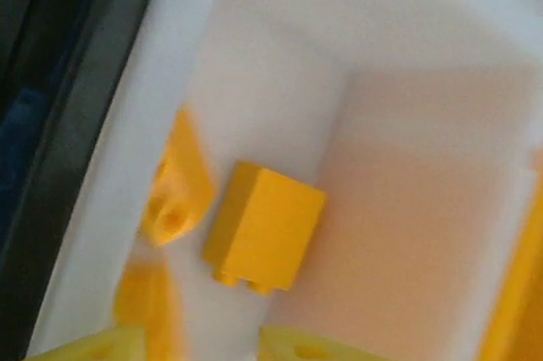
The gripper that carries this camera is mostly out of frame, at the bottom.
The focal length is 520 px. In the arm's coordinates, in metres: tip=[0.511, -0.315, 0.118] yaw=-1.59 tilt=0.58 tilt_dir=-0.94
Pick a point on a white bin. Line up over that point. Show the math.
White bin: pixel (403, 169)
Going straight down, the gripper lands at: (178, 330)
Offset right in the image ≈ 0.098 m
Offset up in the image ≈ 0.021 m
Image right, in the arm's axes = (cos(yaw), sin(yaw)) = (cos(-1.59), sin(-1.59)) = (-0.019, -1.000)
Image up, in the arm's axes = (-sin(yaw), cos(yaw)) = (1.000, -0.019)
Move = offset right × image right + offset up × image up = 0.098 × (-0.019, -1.000) + 0.021 × (1.000, -0.019) = (0.019, -0.098) m
New position = tip + move = (0.511, -0.315) + (0.019, -0.098) = (0.530, -0.413) m
Distance to move = √(0.019² + (-0.098)²) = 0.100 m
Lined up to begin with (within 0.02 m)? 0.100 ≥ 0.02, so no
